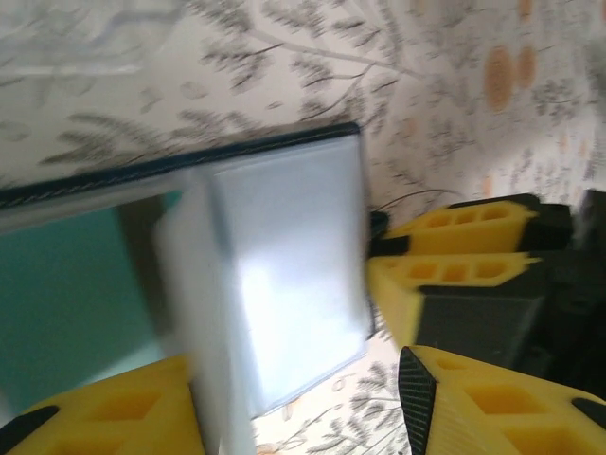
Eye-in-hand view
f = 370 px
How far are the spot at pixel (393, 239) and the spot at pixel (557, 213) from each other (cm)? Roughly is fine. Digits only. Answer: 6
in the picture how much farther away the spot at pixel (248, 359) is than the spot at pixel (525, 395)
(Unit: cm) Roughly is fine. Digits only. Answer: 6
Tell me how far into the scene the spot at pixel (6, 263) sits, measured from the camera. (Unit: cm) Roughly is fine. Digits only. Answer: 9
What's the distance to the spot at pixel (298, 268) from the camera position (cm)? Roughly is fine. Digits only. Answer: 14
Please verify whether the lens is less than 10 cm from the spot at pixel (557, 213). Answer: No.
Based on this photo, what's the distance between the spot at pixel (298, 268) and the spot at pixel (329, 192) (cm)? Roughly is fine. Digits only. Answer: 3
